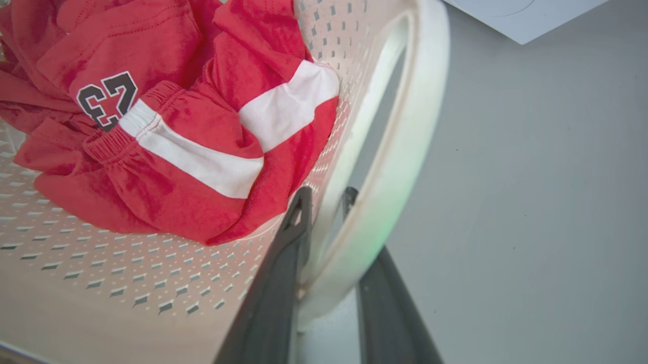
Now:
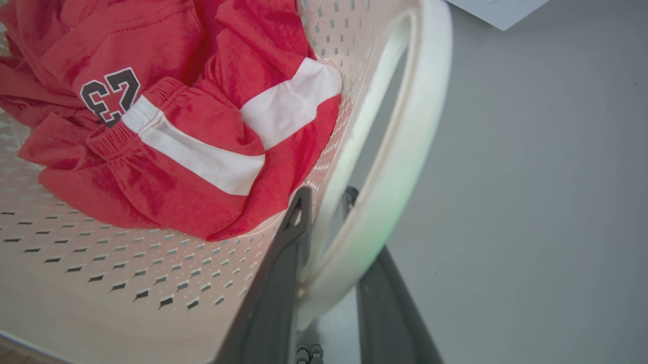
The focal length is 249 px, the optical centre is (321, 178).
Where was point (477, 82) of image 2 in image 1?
[491, 96]
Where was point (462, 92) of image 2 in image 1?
[476, 105]
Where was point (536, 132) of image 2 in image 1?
[550, 147]
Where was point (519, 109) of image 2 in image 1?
[533, 124]
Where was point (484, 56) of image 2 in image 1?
[499, 70]
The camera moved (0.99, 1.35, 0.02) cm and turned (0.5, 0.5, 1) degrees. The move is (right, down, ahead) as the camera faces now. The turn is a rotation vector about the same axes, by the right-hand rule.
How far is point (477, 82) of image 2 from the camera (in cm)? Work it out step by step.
Match in image 1: (491, 96)
Lens distortion: small
Without the rotation = (491, 96) rotated by (-0.5, -0.5, -1) degrees = (486, 96)
Disparity in y = 96 - 82 = 14 px
Pixels from centre = 96 - 178 = -82 px
Depth = (focal length · move down - pixels from centre · move ahead) / disparity = (249 · 1.35 - (-82) · 0.02) / 14 = (336.15 - (-1.64)) / 14 = 337.79 / 14 = 24.1 cm
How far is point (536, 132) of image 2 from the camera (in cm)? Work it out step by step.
Match in image 1: (550, 147)
Lens distortion: too large to triangulate
Estimated depth ≈ 24.8 cm
